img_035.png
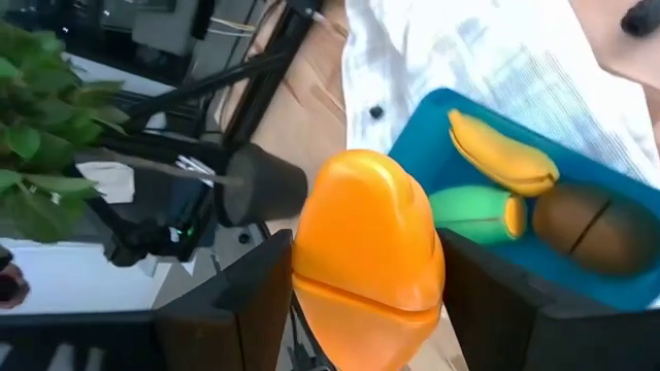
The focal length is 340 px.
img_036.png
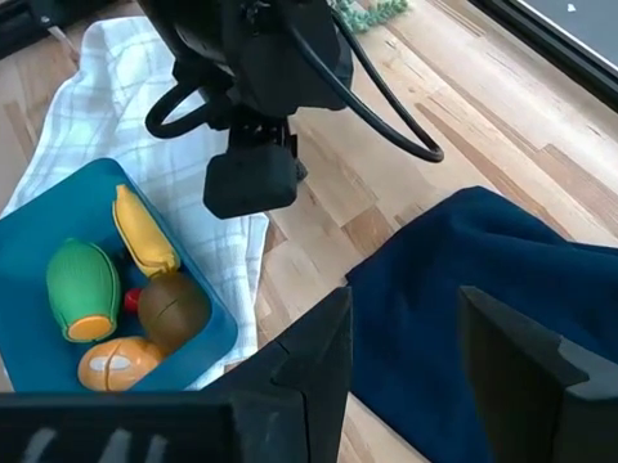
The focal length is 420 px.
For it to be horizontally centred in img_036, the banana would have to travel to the right.
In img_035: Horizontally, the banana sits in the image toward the right.
